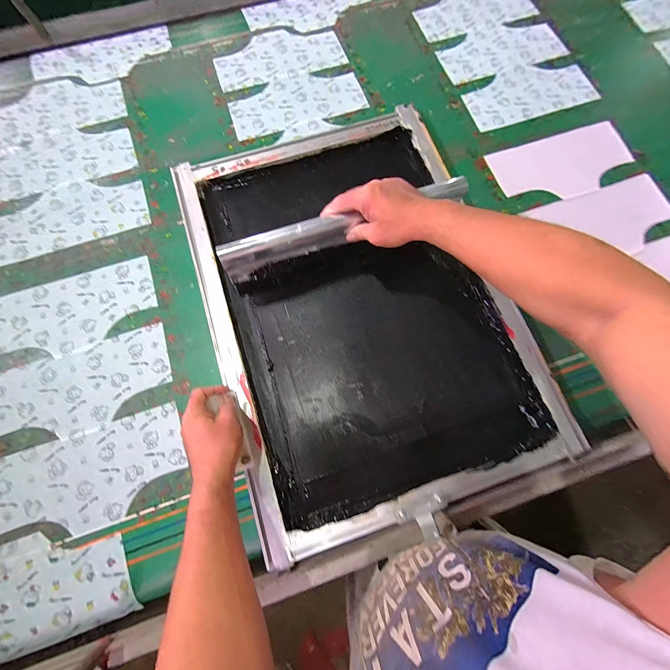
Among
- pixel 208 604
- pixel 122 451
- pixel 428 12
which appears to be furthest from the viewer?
pixel 428 12

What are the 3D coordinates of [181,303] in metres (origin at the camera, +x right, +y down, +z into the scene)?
(-0.293, -0.060, 0.543)

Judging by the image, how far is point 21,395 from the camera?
0.504 metres

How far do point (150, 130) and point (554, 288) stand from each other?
2.808ft

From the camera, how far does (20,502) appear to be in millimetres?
470

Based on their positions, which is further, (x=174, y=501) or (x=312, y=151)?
(x=312, y=151)

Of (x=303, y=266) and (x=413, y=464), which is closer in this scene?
(x=413, y=464)

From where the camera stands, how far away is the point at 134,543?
456 mm

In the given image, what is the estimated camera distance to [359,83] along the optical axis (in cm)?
69.4

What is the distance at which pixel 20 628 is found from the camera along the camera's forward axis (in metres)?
0.426

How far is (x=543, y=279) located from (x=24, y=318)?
2.780 feet

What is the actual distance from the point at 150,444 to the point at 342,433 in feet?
1.069

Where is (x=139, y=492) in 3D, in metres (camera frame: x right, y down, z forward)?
(-0.322, 0.259, 0.468)

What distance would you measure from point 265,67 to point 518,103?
62.8cm

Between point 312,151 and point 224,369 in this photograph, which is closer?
point 224,369

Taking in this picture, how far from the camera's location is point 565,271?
286mm

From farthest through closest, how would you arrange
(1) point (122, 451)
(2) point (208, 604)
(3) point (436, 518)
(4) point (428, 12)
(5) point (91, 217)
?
(4) point (428, 12)
(5) point (91, 217)
(1) point (122, 451)
(3) point (436, 518)
(2) point (208, 604)

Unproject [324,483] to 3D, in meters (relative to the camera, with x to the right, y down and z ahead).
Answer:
(-0.018, 0.242, 0.463)

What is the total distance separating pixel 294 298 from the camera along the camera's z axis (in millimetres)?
547

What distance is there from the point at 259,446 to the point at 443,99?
2.850ft

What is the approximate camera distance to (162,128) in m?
0.654

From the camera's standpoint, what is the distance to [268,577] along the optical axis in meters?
0.419

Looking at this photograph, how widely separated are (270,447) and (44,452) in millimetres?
387
